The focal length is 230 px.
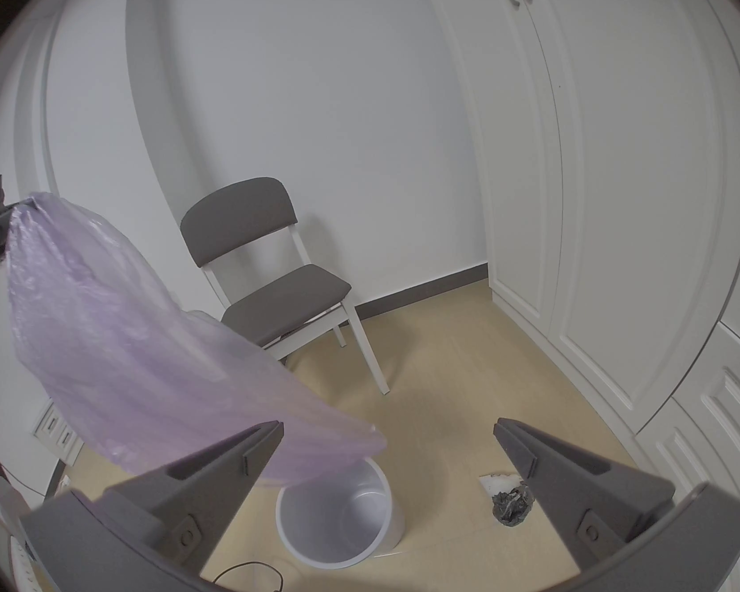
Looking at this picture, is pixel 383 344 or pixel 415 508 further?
pixel 383 344

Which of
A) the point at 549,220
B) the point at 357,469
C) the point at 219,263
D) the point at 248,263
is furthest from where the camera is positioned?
the point at 248,263

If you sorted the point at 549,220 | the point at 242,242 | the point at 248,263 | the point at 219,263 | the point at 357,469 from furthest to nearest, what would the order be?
the point at 248,263 → the point at 219,263 → the point at 242,242 → the point at 549,220 → the point at 357,469

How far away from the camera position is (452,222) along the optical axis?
102.6cm

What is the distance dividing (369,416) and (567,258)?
0.746 m

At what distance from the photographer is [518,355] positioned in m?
0.705

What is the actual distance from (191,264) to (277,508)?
790 millimetres

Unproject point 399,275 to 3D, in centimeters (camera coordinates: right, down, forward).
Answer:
(14.4, -10.2, 112.4)

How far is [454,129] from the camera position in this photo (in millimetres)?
827

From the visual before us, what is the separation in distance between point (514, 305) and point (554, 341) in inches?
8.85

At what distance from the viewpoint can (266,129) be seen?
0.762m

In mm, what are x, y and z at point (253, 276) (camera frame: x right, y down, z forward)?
(-556, -98, 1035)

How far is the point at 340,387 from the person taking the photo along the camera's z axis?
862 millimetres

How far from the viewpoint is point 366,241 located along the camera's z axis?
3.381 feet

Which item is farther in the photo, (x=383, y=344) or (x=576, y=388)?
(x=383, y=344)

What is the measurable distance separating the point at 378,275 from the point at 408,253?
0.590 ft

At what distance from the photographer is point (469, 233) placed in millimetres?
1056

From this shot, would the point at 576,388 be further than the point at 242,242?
No

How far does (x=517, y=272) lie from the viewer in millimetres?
706

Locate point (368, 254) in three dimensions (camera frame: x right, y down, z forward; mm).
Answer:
(-10, -190, 1062)

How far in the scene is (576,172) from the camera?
0.335 m

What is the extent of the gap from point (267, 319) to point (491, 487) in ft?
2.180

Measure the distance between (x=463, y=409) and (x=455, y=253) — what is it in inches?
29.68
